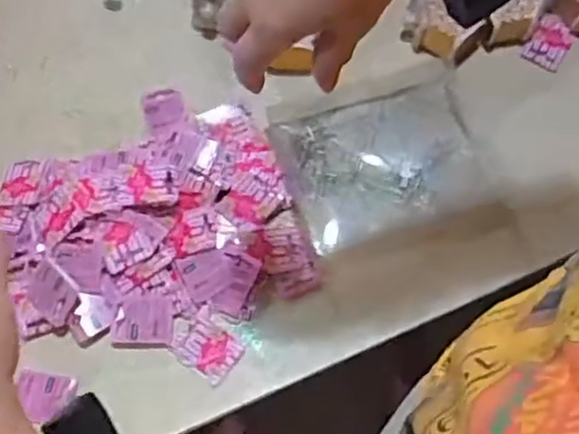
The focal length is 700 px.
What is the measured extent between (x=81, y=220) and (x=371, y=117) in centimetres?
32.7

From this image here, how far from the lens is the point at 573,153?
75.3 cm

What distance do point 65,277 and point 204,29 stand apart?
12.61 inches

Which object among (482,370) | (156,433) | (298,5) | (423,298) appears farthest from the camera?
(423,298)

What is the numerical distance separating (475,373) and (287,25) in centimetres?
21.9

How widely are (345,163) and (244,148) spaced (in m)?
0.108

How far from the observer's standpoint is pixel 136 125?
0.754 meters

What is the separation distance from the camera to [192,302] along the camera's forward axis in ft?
2.235

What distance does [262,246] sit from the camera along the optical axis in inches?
27.50

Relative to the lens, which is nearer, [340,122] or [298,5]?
[298,5]

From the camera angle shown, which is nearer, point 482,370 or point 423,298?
point 482,370

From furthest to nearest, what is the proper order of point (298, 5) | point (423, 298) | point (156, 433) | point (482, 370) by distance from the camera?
point (423, 298)
point (156, 433)
point (482, 370)
point (298, 5)

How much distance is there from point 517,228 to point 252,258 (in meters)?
0.270

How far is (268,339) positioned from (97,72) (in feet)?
1.190

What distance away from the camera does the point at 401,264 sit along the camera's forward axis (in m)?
0.714

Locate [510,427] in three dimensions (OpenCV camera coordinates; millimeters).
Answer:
(96, 92, 306)

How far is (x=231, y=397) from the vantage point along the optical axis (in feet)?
2.164

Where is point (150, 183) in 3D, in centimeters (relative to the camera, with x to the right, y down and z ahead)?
(-14.1, -3.4, 70.1)

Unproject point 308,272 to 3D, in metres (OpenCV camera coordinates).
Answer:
(0.019, 0.056, 0.699)

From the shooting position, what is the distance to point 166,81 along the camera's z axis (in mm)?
806

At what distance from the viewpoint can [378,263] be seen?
712 millimetres

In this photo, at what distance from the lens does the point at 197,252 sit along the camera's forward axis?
0.692 m
